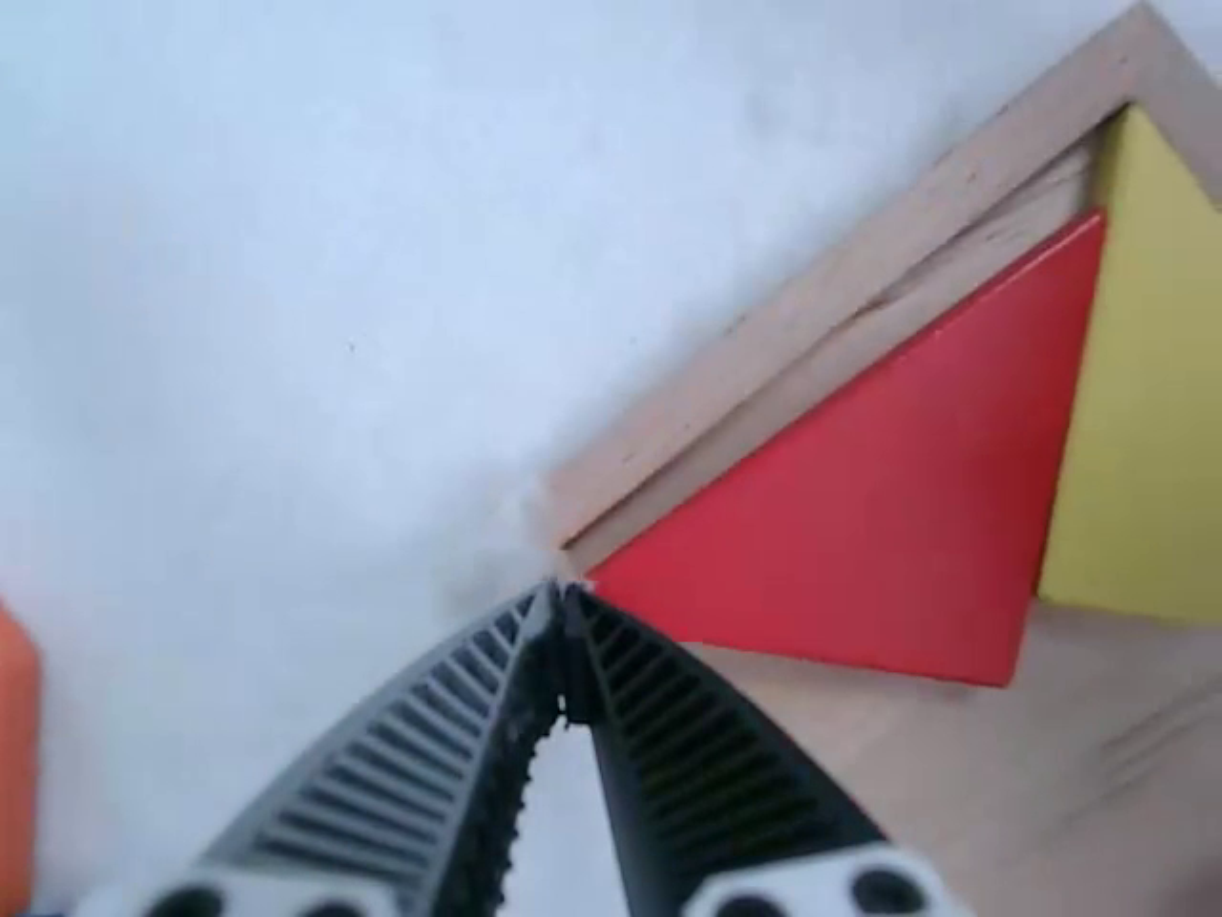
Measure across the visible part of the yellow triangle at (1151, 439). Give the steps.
Physical span: about 6.4 cm
Opposite edges: (1129, 611), (1187, 166)
Apparent span = sqrt((1187 - 1129)^2 + (611 - 166)^2) = 449 px
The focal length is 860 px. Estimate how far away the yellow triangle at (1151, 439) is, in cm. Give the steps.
Depth = focal length * physical span / apparent span = 860 * 6.4 / 449 = 12.3 cm
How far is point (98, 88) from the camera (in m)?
0.15
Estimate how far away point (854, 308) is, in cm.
12.9
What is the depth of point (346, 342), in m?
0.14
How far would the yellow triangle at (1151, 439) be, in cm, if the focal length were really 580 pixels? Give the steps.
Depth = focal length * physical span / apparent span = 580 * 6.4 / 449 = 8.3 cm
